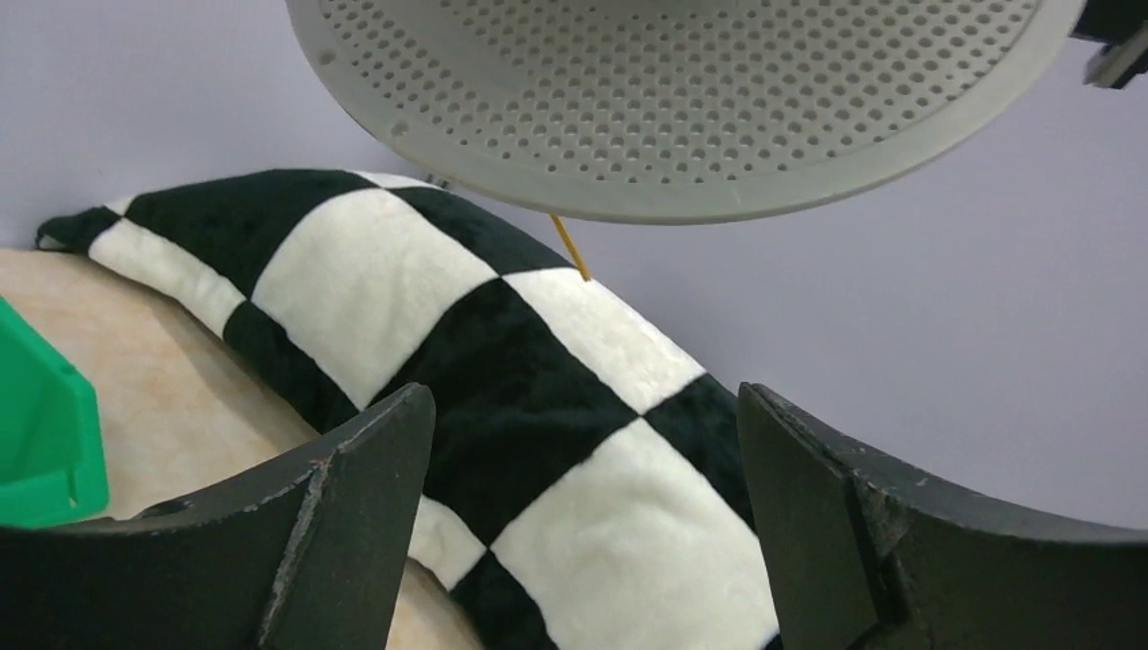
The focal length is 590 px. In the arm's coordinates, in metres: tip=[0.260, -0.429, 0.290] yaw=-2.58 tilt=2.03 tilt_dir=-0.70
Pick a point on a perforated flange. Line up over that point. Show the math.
Perforated flange: pixel (677, 95)
Going straight down, the gripper lands at: (583, 401)
Gap right in the picture ≈ -0.021 m (measured parallel to the ground, though from here the point appears right of the landing spot)
Gap up in the picture ≈ -0.002 m
Picture right, in the arm's axes = (cos(yaw), sin(yaw)) = (cos(-2.58), sin(-2.58)) = (-0.846, -0.533)
Picture up, in the arm's axes = (-sin(yaw), cos(yaw)) = (0.533, -0.846)
Move = gap right · picture right + gap up · picture up = -0.021 · (-0.846, -0.533) + (-0.002) · (0.533, -0.846) = (0.017, 0.013) m
New position = tip + move = (0.260, -0.429) + (0.017, 0.013) = (0.277, -0.416) m
Length of the move = √(0.017² + 0.013²) = 0.021 m
Lined up before moving (within 0.02 m)? 0.021 ≥ 0.02, so no
